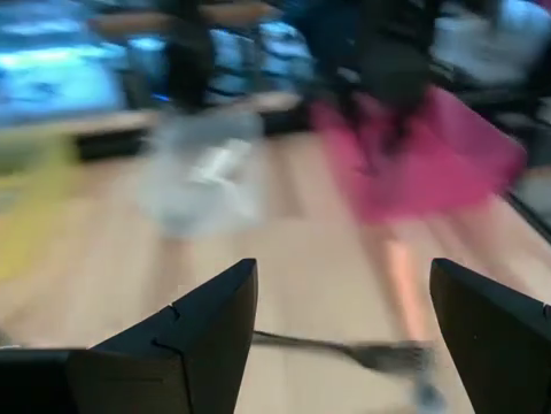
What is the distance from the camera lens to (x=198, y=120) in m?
0.56

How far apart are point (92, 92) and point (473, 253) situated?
373.8 centimetres

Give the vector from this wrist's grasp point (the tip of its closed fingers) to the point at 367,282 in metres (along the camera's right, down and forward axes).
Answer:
(0.066, 0.050, 0.231)

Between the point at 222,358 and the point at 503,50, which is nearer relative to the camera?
the point at 222,358

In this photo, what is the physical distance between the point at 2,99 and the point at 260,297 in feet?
13.24

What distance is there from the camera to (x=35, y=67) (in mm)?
4028

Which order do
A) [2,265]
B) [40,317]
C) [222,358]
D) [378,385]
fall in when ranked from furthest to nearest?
[2,265] → [40,317] → [378,385] → [222,358]

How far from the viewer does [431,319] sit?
0.973 ft

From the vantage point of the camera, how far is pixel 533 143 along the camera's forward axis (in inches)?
24.88

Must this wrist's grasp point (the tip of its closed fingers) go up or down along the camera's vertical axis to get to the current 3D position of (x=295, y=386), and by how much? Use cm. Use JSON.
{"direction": "down", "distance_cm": 11.1}

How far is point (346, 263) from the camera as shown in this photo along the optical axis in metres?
0.36

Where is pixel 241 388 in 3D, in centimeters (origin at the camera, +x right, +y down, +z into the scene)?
(-2.4, 13.3, 27.5)

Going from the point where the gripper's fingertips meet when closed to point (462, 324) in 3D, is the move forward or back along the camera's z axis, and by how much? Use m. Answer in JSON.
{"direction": "back", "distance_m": 0.024}

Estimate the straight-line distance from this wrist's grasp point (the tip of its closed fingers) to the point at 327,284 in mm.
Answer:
242

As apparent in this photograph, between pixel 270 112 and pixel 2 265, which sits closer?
pixel 2 265

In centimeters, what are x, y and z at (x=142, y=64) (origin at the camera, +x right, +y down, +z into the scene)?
(-63.4, -68.3, 185.6)

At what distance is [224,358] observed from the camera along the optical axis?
80 mm

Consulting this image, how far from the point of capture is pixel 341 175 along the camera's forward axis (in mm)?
445

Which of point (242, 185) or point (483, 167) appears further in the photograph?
point (242, 185)

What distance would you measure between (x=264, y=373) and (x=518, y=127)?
1.990ft

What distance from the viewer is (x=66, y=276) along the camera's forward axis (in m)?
0.40

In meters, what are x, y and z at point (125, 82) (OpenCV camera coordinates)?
(-0.902, -0.756, 2.346)

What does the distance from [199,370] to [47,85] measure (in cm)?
432.4

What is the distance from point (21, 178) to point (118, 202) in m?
0.19

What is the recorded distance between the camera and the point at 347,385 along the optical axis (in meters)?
0.26

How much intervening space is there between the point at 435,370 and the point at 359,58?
280 mm

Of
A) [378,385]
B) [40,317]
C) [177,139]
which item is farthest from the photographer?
[177,139]
